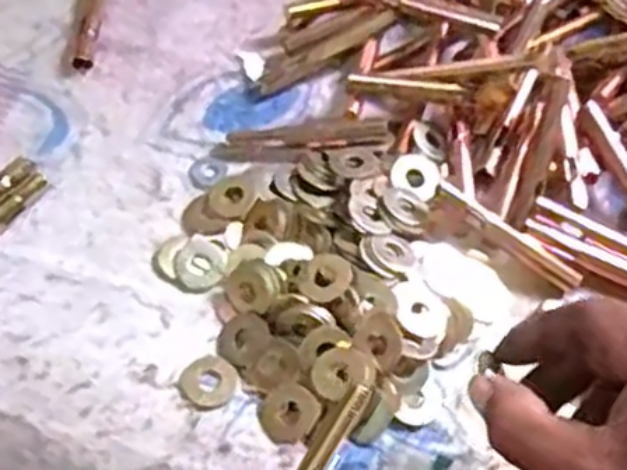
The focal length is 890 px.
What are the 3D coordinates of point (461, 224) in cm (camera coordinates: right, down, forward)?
(7.3, -0.5, 44.0)

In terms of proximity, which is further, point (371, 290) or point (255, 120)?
point (255, 120)

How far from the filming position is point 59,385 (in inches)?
15.46

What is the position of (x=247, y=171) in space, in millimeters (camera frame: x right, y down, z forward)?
(-34, -33, 459)

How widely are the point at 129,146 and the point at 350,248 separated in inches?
5.25

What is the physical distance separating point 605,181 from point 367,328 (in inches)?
6.42

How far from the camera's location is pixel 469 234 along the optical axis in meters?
0.44

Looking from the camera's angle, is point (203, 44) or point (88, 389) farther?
point (203, 44)

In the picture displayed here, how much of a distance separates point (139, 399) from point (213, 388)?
0.03 meters

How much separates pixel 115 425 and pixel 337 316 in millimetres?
109

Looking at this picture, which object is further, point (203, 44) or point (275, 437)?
point (203, 44)

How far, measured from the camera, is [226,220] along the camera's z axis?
0.44 m

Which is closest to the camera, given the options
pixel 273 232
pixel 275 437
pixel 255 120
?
pixel 275 437

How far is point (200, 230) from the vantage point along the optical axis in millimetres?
441

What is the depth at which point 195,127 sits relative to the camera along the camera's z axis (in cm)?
47.3

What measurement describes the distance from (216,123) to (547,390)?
0.23m

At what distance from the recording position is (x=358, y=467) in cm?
38.4

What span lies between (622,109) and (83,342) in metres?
0.30

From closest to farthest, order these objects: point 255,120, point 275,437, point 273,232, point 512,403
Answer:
point 512,403
point 275,437
point 273,232
point 255,120

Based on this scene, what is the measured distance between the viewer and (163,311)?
16.43 inches

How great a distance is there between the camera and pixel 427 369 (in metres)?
0.40

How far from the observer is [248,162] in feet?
1.51

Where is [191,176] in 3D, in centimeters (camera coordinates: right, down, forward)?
(-6.3, -3.0, 45.7)
